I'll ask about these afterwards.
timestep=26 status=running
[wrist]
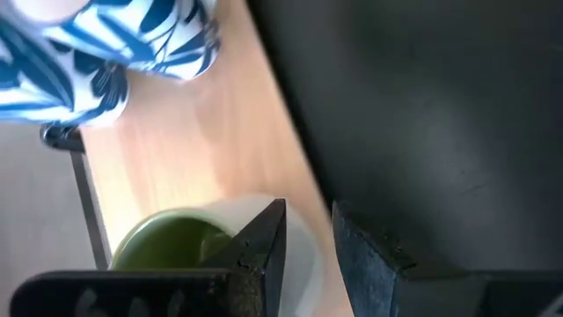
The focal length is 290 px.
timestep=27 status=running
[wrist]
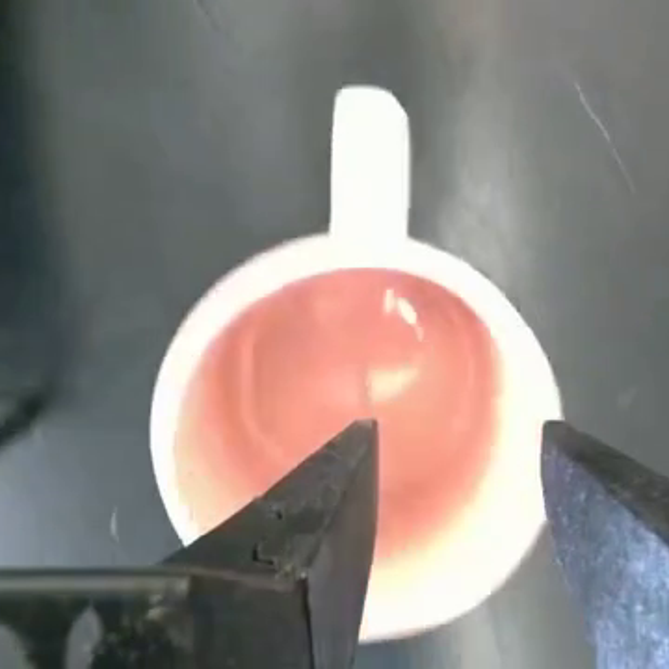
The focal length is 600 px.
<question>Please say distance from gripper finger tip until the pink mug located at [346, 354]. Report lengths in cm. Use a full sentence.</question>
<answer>The pink mug located at [346, 354] is located 11.7 centimetres from the end effector's fingertips.</answer>
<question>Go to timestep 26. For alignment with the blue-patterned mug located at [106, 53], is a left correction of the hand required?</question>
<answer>yes</answer>
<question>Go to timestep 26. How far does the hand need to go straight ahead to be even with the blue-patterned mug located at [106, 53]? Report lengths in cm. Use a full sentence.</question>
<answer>Depth-wise, along the approach, the blue-patterned mug located at [106, 53] lies in front of the fingers by 8.0 centimetres.</answer>
